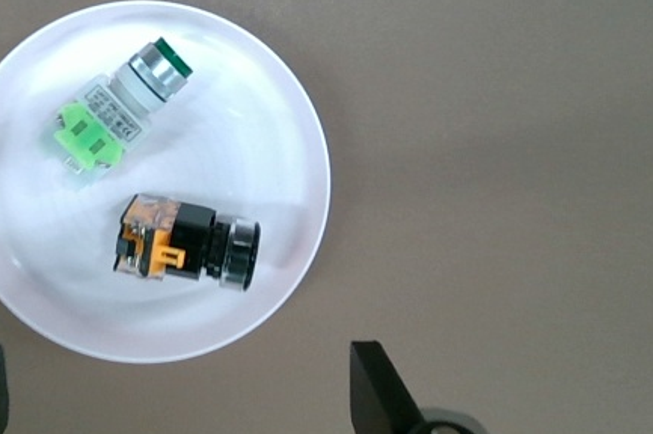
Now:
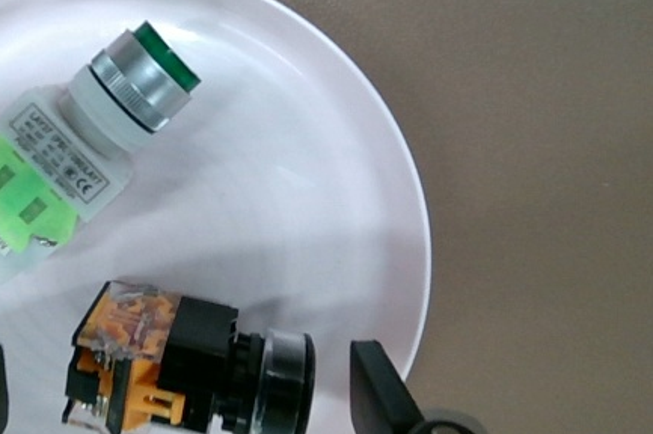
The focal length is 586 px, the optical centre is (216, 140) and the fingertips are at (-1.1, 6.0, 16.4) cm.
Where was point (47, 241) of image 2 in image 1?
[105, 164]
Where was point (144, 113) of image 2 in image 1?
[161, 90]
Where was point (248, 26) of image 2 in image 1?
[222, 38]
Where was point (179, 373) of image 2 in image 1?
[181, 239]
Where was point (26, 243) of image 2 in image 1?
[93, 165]
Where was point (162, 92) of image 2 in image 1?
[170, 78]
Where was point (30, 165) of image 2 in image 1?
[96, 119]
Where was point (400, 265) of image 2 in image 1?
[313, 184]
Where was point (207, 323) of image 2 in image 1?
[197, 214]
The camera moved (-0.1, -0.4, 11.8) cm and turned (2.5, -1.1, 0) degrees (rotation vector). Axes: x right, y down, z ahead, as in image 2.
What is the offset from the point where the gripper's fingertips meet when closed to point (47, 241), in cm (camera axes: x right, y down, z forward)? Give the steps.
Same point in image 1: (105, 164)
Lens distortion: small
Corrected for the turn = (105, 164) rotated by (-2.5, 1.1, 0) degrees = (116, 190)
Disparity in x = 116 - 47 = 69 px
Pixels from centre = 116 - 216 = -100 px
Depth = (focal length * move right - pixels from centre * move ahead) / disparity = (586 * (-0.1) - (-100) * 11.8) / 69 = (-58.6 - (-1180)) / 69 = 1121.4 / 69 = 16.3 cm
Right of the camera = (x - centre x) * depth / focal length = (47 - 216) * 16.3 / 586 = -4.7 cm
Down from the camera = (y - centre y) * depth / focal length = (241 - 140) * 16.3 / 586 = 2.8 cm
Offset = (right, down, depth) - fingertips = (-4.7, 2.8, 16.3) - (-1.1, 6.0, 16.4) = (-3.6, -3.2, -0.1) cm
Is that point where the fingertips would close? no
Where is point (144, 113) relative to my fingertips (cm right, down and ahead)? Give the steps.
Same point in image 1: (161, 90)
Lens distortion: small, but the shift is too small to rely on once the turn is undone
Depth ≈ 15.7 cm
Right of the camera = (x - centre x) * depth / focal length = (144 - 216) * 15.7 / 586 = -1.9 cm
Down from the camera = (y - centre y) * depth / focal length = (113 - 140) * 15.7 / 586 = -0.7 cm
Offset = (right, down, depth) - fingertips = (-1.9, -0.7, 15.7) - (-1.1, 6.0, 16.4) = (-0.8, -6.7, -0.7) cm
Is that point where the fingertips would close? no
